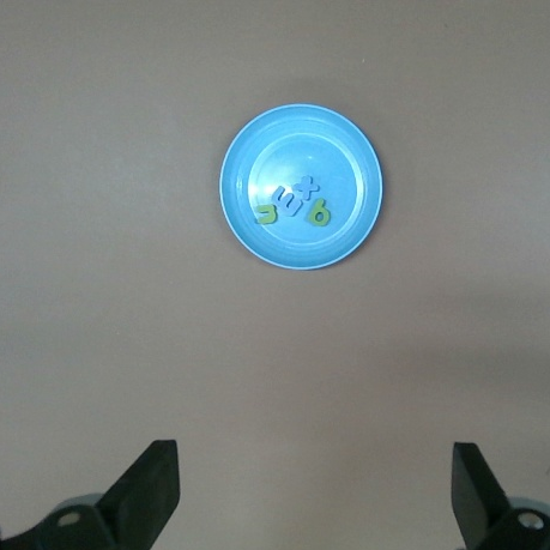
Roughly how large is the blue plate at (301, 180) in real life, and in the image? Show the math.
Real span ≈ 20.0 cm
Edges: (301, 104), (301, 269)
Apparent span = 269 - 104 = 165 px
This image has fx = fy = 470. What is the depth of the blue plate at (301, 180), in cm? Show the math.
Depth = focal length * real span / apparent span = 470 * 20.0 / 165 = 57.0 cm
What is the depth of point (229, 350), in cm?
62.0
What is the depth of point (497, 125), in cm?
58.4
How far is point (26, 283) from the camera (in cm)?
60.7
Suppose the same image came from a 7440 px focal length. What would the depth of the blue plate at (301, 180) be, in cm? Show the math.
Depth = focal length * real span / apparent span = 7440 * 20.0 / 165 = 901.8 cm
